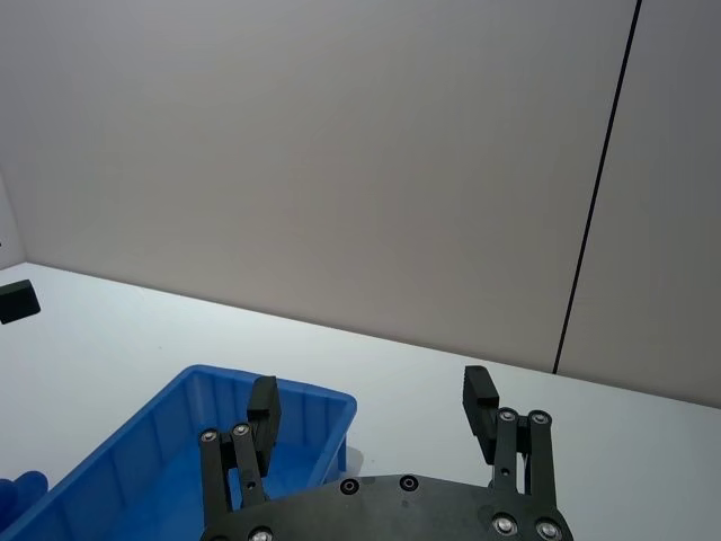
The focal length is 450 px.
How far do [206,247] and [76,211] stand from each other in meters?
0.270

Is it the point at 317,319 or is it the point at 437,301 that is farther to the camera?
the point at 317,319

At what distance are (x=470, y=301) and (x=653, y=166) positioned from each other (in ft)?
0.817

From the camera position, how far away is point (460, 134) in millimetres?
507

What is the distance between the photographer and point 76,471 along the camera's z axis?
0.321 metres

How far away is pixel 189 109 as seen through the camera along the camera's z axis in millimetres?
618

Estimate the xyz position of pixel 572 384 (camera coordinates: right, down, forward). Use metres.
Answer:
(0.260, 0.138, 0.533)

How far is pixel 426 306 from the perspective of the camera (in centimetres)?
59.9

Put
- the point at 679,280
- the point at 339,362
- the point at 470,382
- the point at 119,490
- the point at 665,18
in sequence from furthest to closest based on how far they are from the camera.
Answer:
the point at 339,362 → the point at 679,280 → the point at 665,18 → the point at 119,490 → the point at 470,382

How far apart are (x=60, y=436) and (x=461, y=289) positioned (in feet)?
1.575

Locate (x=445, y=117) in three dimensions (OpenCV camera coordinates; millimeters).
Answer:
(100, -175, 506)

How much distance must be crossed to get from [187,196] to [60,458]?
384 mm

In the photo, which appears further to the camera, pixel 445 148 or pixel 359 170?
pixel 359 170

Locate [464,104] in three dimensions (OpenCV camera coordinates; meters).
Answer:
(0.119, -0.186, 0.494)

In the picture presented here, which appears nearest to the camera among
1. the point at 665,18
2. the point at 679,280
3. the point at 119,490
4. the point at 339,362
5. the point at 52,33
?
the point at 119,490

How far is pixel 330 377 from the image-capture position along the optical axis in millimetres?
550

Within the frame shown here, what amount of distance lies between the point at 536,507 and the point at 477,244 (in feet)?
1.529

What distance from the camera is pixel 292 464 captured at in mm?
416

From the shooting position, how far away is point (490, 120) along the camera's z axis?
49.0 cm

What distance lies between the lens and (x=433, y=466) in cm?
42.6

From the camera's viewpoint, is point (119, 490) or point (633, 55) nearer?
point (119, 490)

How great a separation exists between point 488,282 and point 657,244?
184 mm

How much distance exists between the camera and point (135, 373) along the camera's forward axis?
0.548 m
